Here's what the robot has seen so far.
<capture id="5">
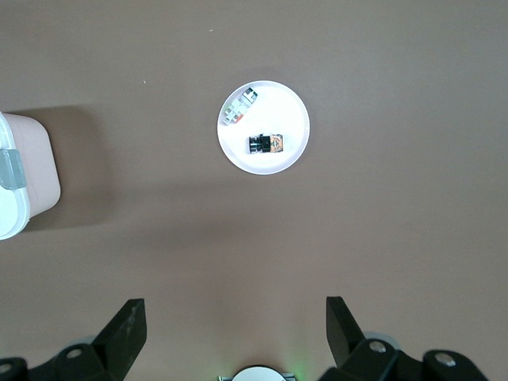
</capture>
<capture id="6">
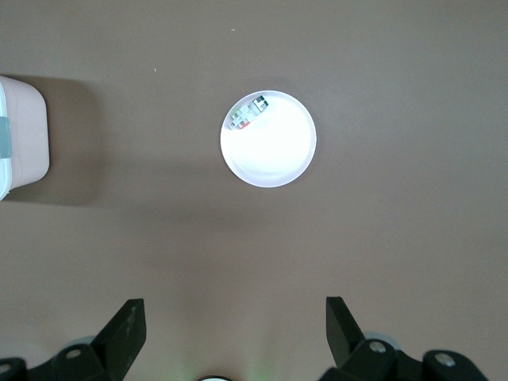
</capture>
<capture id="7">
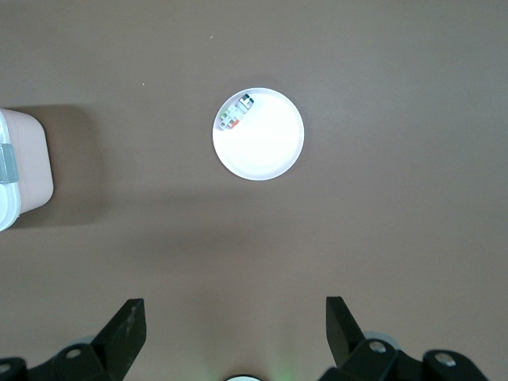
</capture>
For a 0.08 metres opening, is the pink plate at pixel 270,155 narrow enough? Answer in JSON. {"estimate": false}
